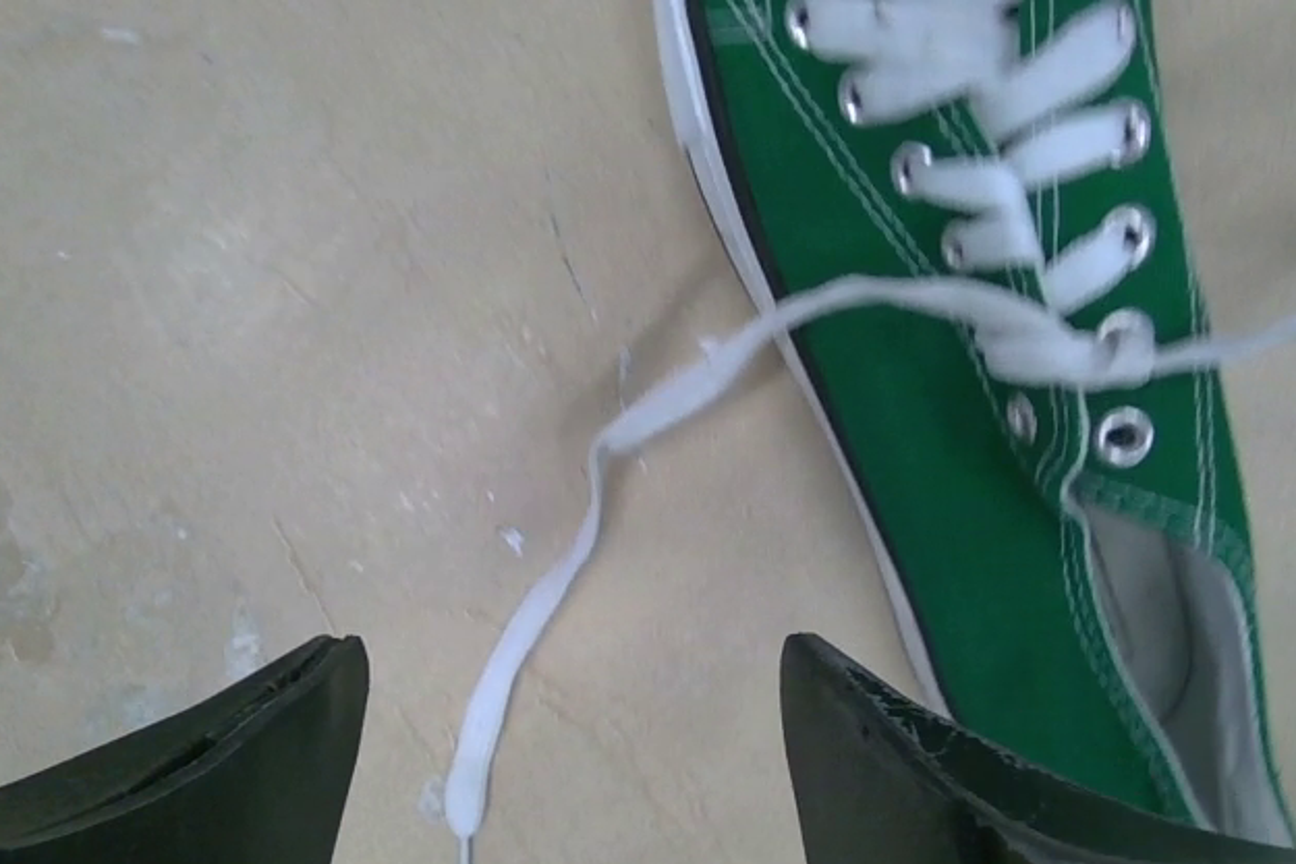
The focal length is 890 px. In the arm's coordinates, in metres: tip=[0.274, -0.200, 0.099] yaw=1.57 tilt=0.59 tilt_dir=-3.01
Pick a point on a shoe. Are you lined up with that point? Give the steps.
Shoe: pixel (923, 135)
Going straight down, the gripper lands at: (613, 522)
Gap right in the picture ≈ 0.059 m
Gap up in the picture ≈ 0.087 m
Picture right, in the arm's axes = (cos(yaw), sin(yaw)) = (cos(1.57), sin(1.57)) = (0.001, 1.000)
Picture up, in the arm's axes = (-sin(yaw), cos(yaw)) = (-1.000, 0.001)
Move = gap right · picture right + gap up · picture up = 0.059 · (0.001, 1.000) + 0.087 · (-1.000, 0.001) = (-0.087, 0.059) m
New position = tip + move = (0.274, -0.200) + (-0.087, 0.059) = (0.187, -0.141) m
Length of the move = √((-0.087)² + 0.059²) = 0.105 m
Lined up (within 0.02 m)? 0.105 ≥ 0.02, so no
